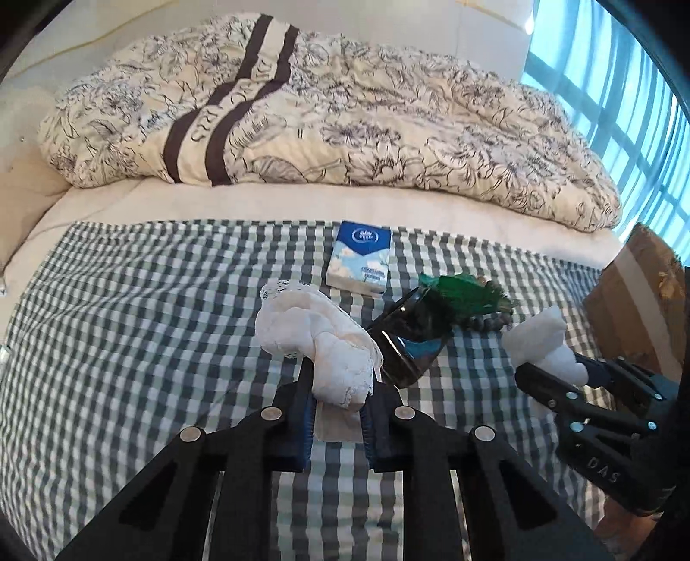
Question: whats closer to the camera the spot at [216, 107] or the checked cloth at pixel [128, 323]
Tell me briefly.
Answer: Should be the checked cloth at pixel [128, 323].

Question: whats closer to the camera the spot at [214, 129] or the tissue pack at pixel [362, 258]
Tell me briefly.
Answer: Should be the tissue pack at pixel [362, 258].

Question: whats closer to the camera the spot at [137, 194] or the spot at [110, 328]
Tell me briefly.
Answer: Should be the spot at [110, 328].

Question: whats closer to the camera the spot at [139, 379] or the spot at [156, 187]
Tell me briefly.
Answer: Should be the spot at [139, 379].

